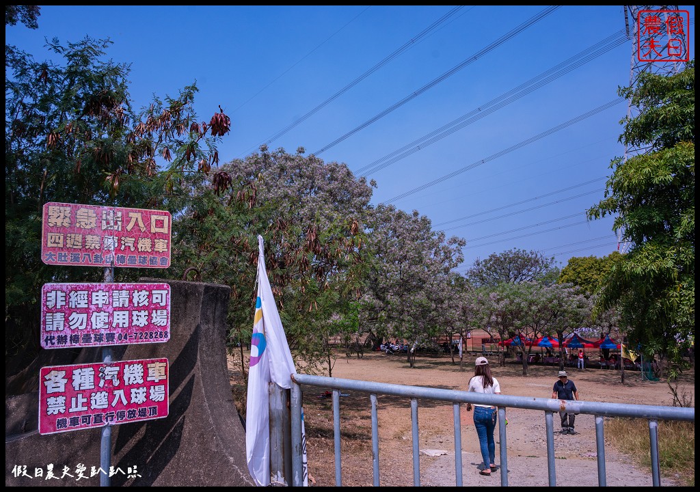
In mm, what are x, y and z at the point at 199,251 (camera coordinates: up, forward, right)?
(-110, 10047, -2863)

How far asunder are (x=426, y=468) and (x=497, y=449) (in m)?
1.88

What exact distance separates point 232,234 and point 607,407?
318 inches

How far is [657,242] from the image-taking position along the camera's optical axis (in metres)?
9.74

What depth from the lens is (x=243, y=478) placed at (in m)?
5.26

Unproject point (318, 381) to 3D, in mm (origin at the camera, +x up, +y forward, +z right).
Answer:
(-1000, 3900, -234)

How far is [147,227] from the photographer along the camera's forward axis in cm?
500

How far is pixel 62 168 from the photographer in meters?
8.00

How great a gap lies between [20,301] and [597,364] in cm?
3119

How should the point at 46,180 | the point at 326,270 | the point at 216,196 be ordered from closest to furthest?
the point at 46,180 < the point at 216,196 < the point at 326,270

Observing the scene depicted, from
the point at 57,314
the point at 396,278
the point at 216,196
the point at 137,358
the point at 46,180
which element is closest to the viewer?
the point at 57,314

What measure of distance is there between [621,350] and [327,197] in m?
14.9

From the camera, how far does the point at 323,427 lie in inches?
463

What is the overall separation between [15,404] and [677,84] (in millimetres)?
12543

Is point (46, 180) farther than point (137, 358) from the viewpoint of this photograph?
Yes

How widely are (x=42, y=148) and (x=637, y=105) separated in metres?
11.3

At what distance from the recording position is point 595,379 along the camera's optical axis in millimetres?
24781

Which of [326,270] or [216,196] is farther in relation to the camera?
[326,270]

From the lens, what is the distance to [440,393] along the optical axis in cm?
324

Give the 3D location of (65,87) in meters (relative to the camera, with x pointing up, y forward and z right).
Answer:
(2.57, 8.57, -4.61)

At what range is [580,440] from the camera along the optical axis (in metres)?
10.7

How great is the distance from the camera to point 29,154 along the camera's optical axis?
836 centimetres

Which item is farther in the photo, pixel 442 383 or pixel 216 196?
pixel 442 383
